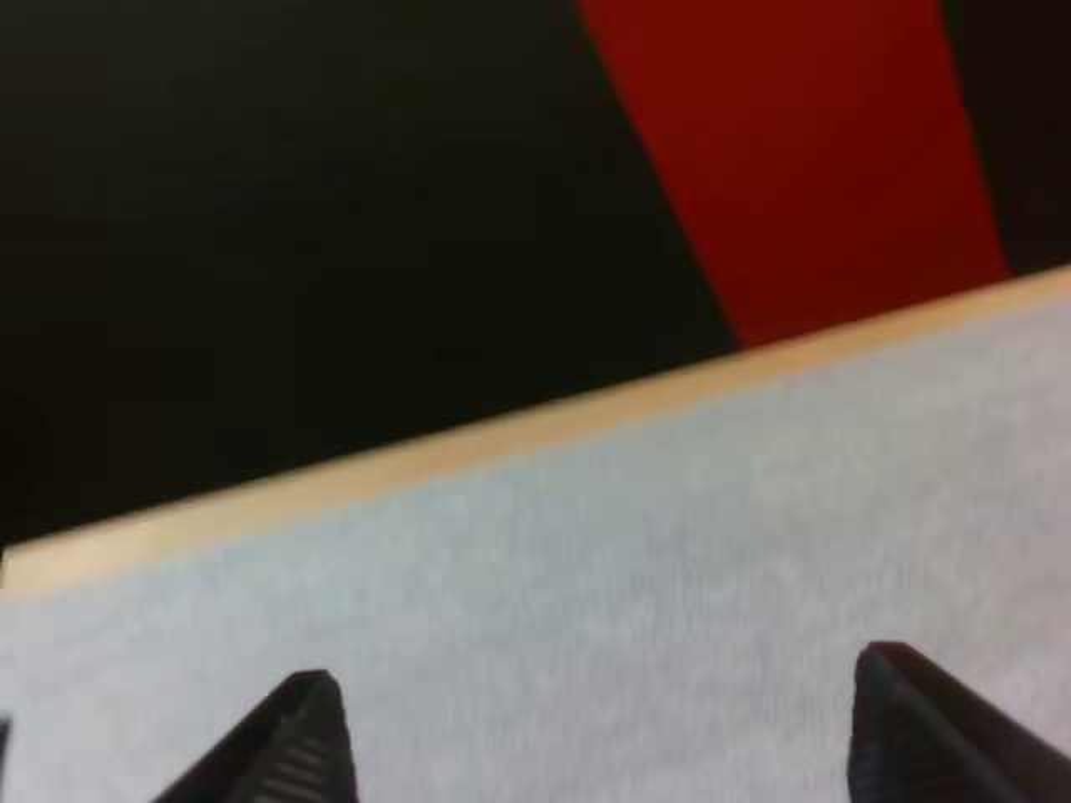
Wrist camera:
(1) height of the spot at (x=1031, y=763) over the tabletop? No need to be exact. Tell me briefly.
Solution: Measured up from the tabletop, the spot at (x=1031, y=763) is at 334 millimetres.
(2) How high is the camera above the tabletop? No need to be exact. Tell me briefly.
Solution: The lens's height over the tabletop is 404 millimetres.
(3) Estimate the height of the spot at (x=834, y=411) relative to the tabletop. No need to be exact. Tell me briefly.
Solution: The spot at (x=834, y=411) is 0 millimetres above the tabletop.
